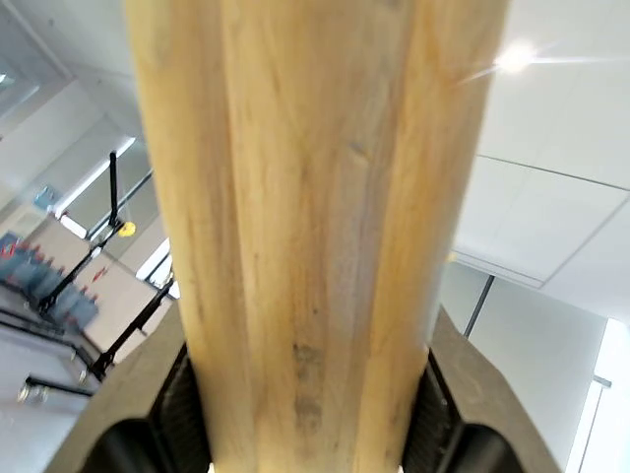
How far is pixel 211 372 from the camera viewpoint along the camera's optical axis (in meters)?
0.063

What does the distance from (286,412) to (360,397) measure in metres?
0.016

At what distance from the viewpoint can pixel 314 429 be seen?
0.216ft

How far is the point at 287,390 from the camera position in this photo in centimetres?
6.2

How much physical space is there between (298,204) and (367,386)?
0.132 feet

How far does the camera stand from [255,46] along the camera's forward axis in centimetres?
4.1

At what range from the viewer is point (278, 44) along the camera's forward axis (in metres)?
0.041

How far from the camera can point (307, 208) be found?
0.164 feet

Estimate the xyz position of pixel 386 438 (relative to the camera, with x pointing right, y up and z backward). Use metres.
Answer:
(0.016, -0.041, -0.069)

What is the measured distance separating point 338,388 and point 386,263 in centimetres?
2.8

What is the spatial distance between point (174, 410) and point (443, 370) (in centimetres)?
5.6

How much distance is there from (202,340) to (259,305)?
15 mm

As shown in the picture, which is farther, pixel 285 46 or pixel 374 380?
pixel 374 380

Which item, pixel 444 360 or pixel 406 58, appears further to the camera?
pixel 444 360

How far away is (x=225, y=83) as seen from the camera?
44 millimetres

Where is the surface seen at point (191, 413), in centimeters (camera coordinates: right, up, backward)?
(-2.7, -3.4, -6.6)

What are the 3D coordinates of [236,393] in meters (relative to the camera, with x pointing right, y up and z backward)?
(-0.017, -0.029, -0.064)

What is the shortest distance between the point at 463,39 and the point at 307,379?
0.208 ft

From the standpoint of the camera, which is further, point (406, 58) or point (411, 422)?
point (411, 422)

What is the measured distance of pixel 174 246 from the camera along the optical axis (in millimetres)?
58

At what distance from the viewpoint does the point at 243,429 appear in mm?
68
